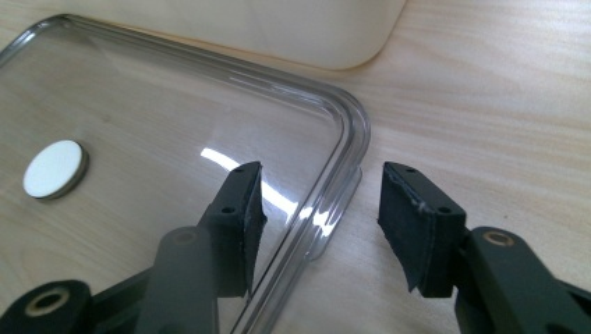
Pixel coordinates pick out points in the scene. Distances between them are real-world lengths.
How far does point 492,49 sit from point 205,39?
16.0 cm

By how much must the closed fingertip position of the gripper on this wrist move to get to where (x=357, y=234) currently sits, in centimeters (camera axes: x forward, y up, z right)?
(0.9, -2.1, 1.6)

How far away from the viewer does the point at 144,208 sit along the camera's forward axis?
0.15m

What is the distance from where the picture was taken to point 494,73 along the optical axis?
0.14 m

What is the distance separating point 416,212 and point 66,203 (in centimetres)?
17.4

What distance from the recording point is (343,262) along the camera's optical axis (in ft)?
0.39

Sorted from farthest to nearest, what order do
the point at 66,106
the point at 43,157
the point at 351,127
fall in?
1. the point at 66,106
2. the point at 43,157
3. the point at 351,127

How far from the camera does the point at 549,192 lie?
4.49 inches

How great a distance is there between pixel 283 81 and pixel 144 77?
0.10 meters

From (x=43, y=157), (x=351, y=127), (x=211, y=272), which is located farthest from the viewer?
(x=43, y=157)

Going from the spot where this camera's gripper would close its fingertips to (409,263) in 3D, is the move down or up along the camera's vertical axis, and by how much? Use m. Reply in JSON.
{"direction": "down", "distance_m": 0.020}

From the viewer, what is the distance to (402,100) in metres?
0.15

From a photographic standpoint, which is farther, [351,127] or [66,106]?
[66,106]

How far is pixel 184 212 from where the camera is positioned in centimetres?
14.2

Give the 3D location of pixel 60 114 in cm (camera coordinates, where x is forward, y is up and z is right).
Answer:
(19.6, 3.4, -15.2)

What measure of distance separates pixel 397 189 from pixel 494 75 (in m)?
0.10

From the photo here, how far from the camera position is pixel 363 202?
0.13 meters

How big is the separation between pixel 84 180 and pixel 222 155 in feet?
0.27

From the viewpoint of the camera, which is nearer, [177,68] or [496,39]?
[496,39]

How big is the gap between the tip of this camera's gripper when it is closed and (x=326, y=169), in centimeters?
2.6

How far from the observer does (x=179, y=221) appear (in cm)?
14.0

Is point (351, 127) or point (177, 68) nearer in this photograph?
point (351, 127)

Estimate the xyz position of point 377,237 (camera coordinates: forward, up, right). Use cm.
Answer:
(11.9, -2.8, 3.2)

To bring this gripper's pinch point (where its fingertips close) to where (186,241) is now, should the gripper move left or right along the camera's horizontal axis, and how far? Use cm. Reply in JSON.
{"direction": "left", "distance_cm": 3.2}

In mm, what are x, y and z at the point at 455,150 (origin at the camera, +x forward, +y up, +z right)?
(129, 7, 69)

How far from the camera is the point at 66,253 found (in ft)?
0.48

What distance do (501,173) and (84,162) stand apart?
205 millimetres
